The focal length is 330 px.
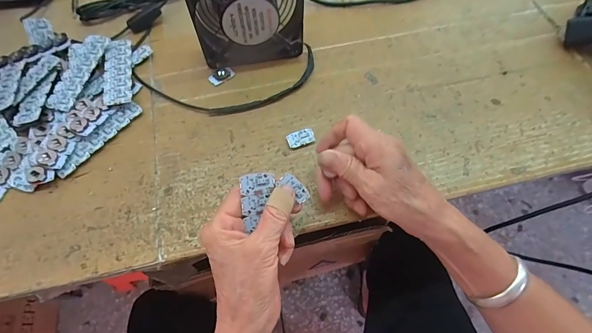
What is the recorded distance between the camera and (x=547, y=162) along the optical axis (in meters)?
0.35

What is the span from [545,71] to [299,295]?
845 mm

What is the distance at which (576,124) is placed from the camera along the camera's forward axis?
37.7cm

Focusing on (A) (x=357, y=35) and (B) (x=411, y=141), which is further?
(A) (x=357, y=35)

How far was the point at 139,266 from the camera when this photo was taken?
30.6 cm

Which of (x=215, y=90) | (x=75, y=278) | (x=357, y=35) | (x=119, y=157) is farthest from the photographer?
(x=357, y=35)

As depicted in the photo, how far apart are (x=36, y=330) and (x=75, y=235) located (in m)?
0.84

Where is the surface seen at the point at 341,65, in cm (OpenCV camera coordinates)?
(5.6, -12.5, 40.6)

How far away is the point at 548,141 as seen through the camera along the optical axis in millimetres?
366

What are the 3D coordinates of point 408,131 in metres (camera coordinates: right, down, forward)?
(0.127, -0.039, 0.370)

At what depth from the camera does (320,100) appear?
38.4cm

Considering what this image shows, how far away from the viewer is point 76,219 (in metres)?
0.32

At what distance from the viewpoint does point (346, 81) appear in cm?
39.7

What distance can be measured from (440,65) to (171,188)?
0.35 m

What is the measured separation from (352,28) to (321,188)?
0.25 m

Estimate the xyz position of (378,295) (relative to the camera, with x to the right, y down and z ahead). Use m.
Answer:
(0.126, 0.197, 0.500)

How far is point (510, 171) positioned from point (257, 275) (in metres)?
0.29

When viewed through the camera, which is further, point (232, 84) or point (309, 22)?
point (309, 22)

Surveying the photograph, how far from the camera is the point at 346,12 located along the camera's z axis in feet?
1.48

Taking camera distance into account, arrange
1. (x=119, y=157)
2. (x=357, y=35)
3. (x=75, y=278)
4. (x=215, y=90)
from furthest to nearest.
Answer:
(x=357, y=35) → (x=215, y=90) → (x=119, y=157) → (x=75, y=278)

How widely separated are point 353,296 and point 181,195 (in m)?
0.82

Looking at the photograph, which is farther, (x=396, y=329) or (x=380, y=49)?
(x=396, y=329)

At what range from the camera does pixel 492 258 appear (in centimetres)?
26.6
